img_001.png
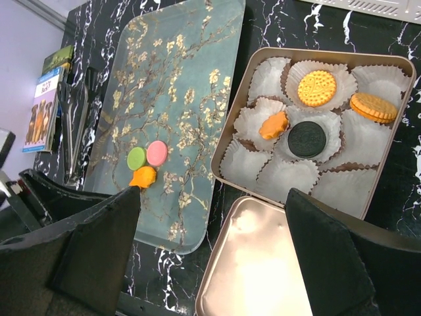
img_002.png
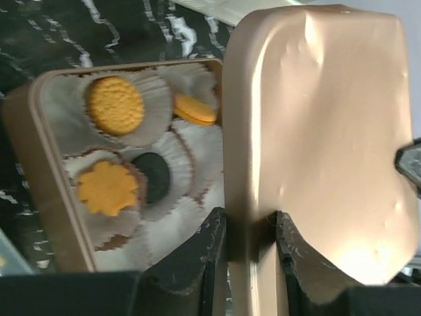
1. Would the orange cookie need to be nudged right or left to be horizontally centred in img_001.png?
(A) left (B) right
A
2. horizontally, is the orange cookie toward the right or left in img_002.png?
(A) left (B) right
A
